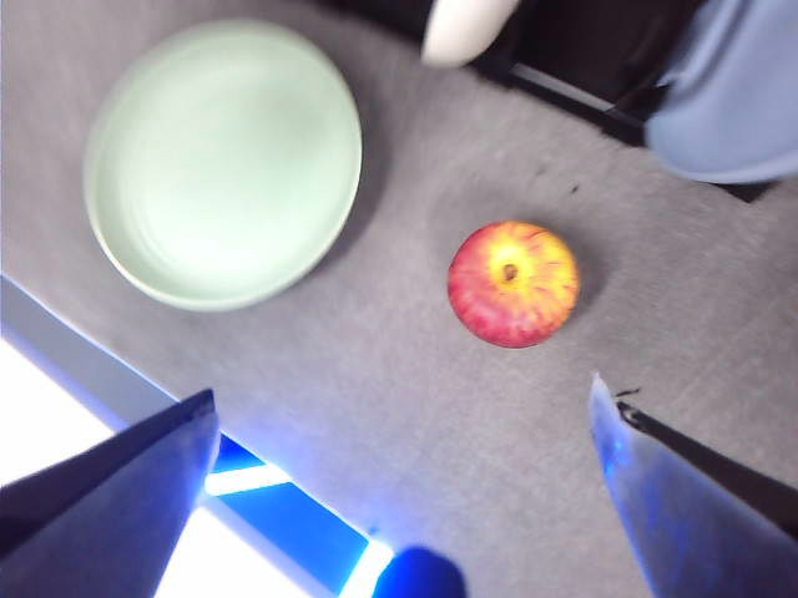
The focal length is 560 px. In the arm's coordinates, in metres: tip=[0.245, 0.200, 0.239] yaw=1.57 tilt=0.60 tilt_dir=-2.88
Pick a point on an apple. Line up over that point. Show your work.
Apple: pixel (514, 274)
Where the gripper would land: (469, 410)
Offset right in the picture ≈ 0.030 m
Offset up in the picture ≈ 0.071 m
Picture right, in the arm's axes = (cos(yaw), sin(yaw)) = (cos(1.57), sin(1.57)) = (0.001, 1.000)
Picture up, in the arm's axes = (-sin(yaw), cos(yaw)) = (-1.000, 0.001)
Move = offset right × picture right + offset up × picture up = 0.030 × (0.001, 1.000) + 0.071 × (-1.000, 0.001) = (-0.071, 0.030) m
Goal = tip + move = (0.245, 0.200) + (-0.071, 0.030) = (0.174, 0.230) m
Distance to move = √((-0.071)² + 0.030²) = 0.077 m
Lined up before the move (within 0.02 m)? 0.077 ≥ 0.02, so no
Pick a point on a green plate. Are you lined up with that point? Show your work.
Green plate: pixel (222, 173)
Where the gripper would land: (469, 410)
Offset right in the picture ≈ -0.167 m
Offset up in the picture ≈ 0.160 m
Picture right, in the arm's axes = (cos(yaw), sin(yaw)) = (cos(1.57), sin(1.57)) = (0.001, 1.000)
Picture up, in the arm's axes = (-sin(yaw), cos(yaw)) = (-1.000, 0.001)
Move = offset right × picture right + offset up × picture up = -0.167 × (0.001, 1.000) + 0.160 × (-1.000, 0.001) = (-0.160, -0.167) m
Goal = tip + move = (0.245, 0.200) + (-0.160, -0.167) = (0.085, 0.033) m
Distance to move = √((-0.160)² + (-0.167)²) = 0.231 m
Lined up (within 0.02 m)? 0.231 ≥ 0.02, so no
